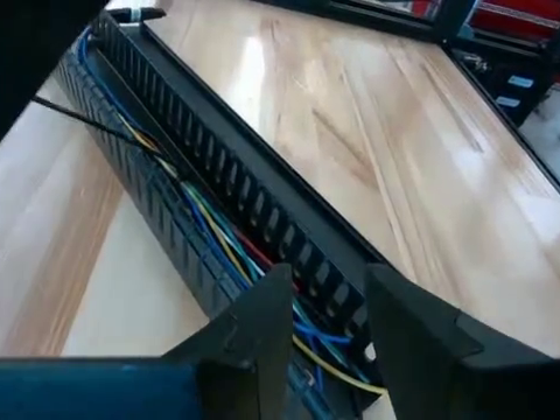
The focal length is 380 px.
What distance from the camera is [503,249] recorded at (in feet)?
0.925

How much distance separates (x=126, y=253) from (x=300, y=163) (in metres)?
0.147

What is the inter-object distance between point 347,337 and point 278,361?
0.452ft

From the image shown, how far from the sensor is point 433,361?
64mm

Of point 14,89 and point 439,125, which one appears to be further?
point 439,125

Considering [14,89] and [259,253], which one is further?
[259,253]

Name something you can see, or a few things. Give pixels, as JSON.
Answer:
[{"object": "cables", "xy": [225, 243]}]

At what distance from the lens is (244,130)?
12.21 inches

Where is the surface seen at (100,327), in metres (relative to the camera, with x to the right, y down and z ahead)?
(-0.086, 0.057, 0.185)

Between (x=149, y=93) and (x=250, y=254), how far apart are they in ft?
0.527

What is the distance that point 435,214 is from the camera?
11.56 inches

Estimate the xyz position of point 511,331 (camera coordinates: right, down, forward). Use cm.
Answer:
(14.7, 7.8, 23.1)

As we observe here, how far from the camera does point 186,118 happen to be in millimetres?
273

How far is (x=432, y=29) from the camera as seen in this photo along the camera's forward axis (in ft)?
1.890

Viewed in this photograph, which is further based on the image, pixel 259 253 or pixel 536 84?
pixel 536 84

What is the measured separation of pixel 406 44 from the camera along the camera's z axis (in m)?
0.537

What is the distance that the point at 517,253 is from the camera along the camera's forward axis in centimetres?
28.2

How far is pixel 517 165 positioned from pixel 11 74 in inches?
16.07
